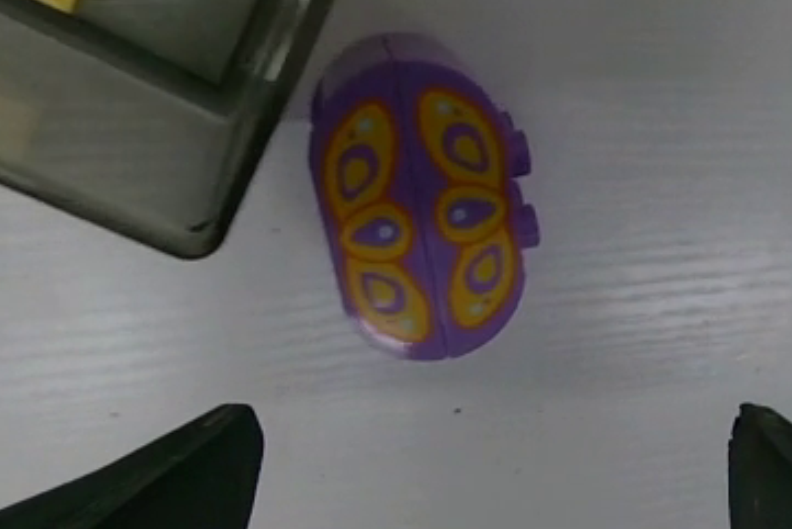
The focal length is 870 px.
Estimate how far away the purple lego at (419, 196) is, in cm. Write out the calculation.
Physical size: about 4.1 cm
Edges: (323, 215), (527, 175)
Size in pixels = sqrt((527 - 323)^2 + (215 - 175)^2) = 208 px
Distance = focal length * physical size / size in pixels = 870 * 4.1 / 208 = 17.1 cm
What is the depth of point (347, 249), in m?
0.169
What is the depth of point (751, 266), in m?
0.223
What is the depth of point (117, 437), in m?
0.216
